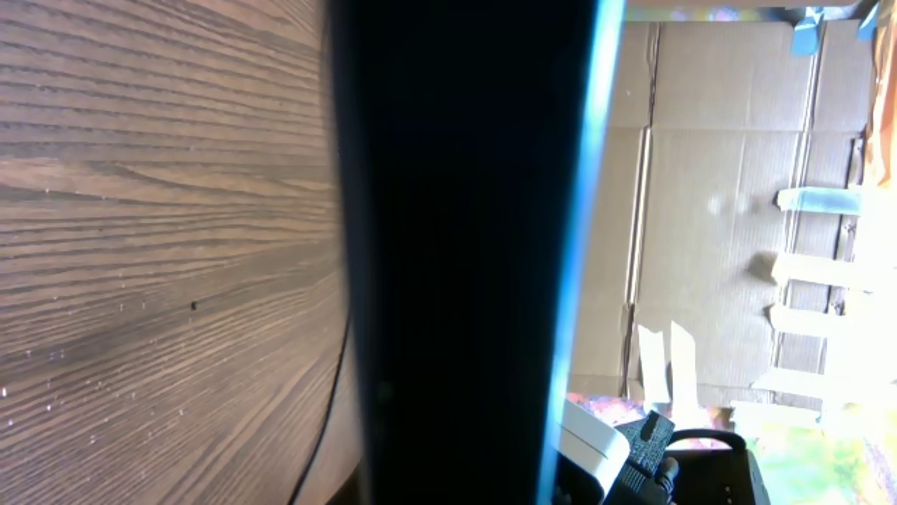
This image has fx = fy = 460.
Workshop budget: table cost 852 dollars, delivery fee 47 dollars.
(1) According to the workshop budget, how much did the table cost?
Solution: 852 dollars
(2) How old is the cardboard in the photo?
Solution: Can't tell from the photo.
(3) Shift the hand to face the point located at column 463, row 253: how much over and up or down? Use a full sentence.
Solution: Centering the claw on the point located at column 463, row 253 means moving it 0.003m to the right and 0.047m up.
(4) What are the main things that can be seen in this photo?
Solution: A wood-grain surface, a large dark object up close, cardboard panels, strips of tape, a thin black cable and some black and white equipment.
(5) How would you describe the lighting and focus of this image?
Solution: The right side is overexposed with bright light, and the dark object close to the camera is blurry.
